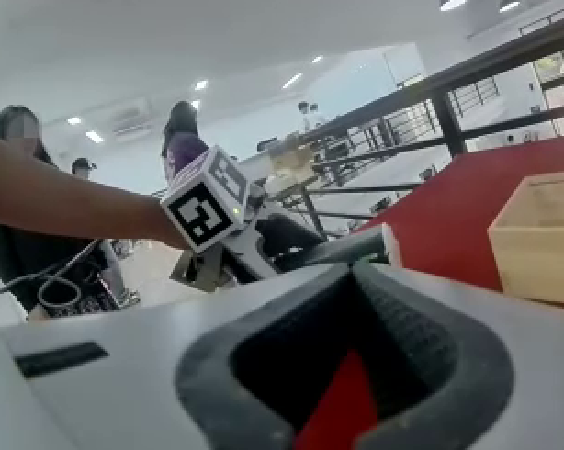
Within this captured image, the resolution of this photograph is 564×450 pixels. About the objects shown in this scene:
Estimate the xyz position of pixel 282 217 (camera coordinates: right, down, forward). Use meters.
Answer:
(0.000, -0.009, 0.378)

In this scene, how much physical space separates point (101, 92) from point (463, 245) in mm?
4262

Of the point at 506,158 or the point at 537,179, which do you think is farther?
the point at 506,158

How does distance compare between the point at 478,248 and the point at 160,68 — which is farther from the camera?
the point at 160,68

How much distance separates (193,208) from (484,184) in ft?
1.773

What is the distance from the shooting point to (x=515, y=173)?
0.440m

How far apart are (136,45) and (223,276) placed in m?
4.053

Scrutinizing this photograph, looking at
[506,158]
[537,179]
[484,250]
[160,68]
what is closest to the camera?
[537,179]

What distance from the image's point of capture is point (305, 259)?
36.3cm

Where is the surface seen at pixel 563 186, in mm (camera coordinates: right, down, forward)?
(296, -16, 206)

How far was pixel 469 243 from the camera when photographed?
35.2 centimetres

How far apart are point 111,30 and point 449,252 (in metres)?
4.293

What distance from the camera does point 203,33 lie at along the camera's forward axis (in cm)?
326.7

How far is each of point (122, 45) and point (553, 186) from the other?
4321mm

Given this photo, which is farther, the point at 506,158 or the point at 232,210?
the point at 506,158

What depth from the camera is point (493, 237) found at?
21.5 centimetres

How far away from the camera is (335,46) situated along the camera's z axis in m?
3.978

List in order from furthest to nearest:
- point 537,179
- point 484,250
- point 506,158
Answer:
1. point 506,158
2. point 484,250
3. point 537,179

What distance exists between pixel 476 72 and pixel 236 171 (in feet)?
2.635

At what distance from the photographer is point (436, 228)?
440mm

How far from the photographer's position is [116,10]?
107.81 inches

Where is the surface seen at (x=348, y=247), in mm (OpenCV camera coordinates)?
(77, 28, 334)

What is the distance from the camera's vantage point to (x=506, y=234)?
20.3 centimetres
